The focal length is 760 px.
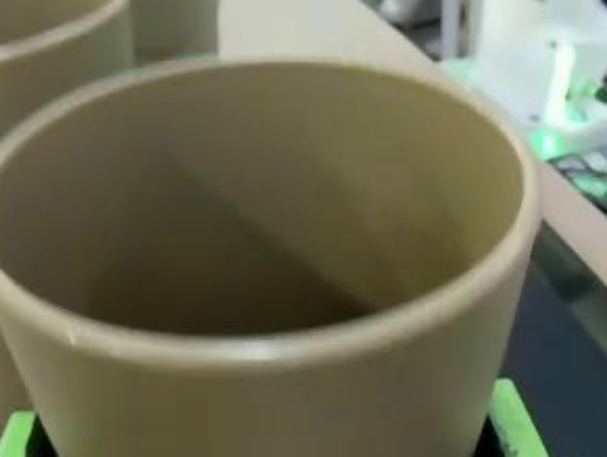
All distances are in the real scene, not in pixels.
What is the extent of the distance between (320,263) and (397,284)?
0.72 inches

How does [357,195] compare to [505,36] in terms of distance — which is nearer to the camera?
[357,195]

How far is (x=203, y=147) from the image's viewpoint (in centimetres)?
13.4

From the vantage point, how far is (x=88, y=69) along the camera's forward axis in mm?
178

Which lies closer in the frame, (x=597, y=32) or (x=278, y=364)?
(x=278, y=364)

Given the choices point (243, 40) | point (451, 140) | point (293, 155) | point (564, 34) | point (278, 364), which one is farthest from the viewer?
point (564, 34)

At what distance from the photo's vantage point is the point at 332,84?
0.126 metres

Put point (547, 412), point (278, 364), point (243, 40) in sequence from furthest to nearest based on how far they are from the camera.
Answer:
point (243, 40) → point (547, 412) → point (278, 364)

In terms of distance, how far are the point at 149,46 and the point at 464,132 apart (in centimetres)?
19.9

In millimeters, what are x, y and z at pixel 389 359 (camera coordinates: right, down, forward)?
(9, 13, 75)

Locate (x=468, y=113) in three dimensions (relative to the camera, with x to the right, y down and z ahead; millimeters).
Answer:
(25, -17, 112)

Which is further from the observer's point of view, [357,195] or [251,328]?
[251,328]

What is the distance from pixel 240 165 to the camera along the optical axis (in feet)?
0.455

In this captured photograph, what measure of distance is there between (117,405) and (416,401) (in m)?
0.032

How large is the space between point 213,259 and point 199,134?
0.112 ft

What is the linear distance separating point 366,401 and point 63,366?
0.106ft

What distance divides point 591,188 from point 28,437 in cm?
61.6

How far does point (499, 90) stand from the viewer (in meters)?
0.749

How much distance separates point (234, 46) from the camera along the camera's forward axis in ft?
1.901

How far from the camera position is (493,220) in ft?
0.367

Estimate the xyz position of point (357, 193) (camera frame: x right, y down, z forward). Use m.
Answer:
(0.010, -0.006, 0.136)

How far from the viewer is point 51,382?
0.274ft

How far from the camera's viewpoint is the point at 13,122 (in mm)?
168
